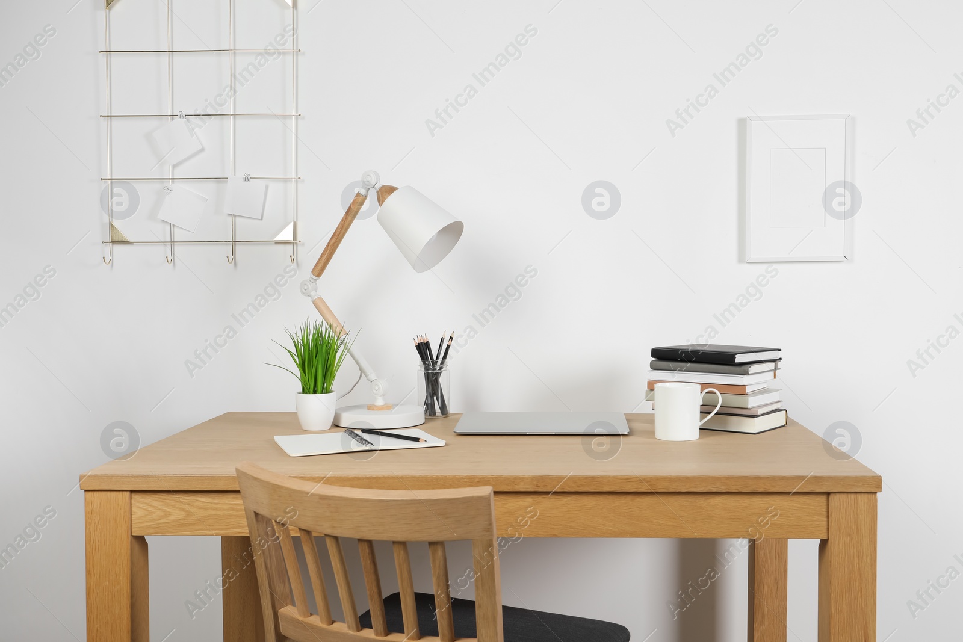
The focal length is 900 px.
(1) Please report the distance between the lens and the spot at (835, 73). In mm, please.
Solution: 1890mm
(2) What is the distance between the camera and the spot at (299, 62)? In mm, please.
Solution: 1957mm
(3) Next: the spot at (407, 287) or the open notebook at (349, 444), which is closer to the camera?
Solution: The open notebook at (349, 444)
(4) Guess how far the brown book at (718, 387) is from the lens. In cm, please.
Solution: 163.1cm
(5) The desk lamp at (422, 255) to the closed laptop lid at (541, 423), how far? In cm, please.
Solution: 38.6cm
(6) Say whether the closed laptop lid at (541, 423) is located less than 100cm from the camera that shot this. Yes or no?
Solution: No
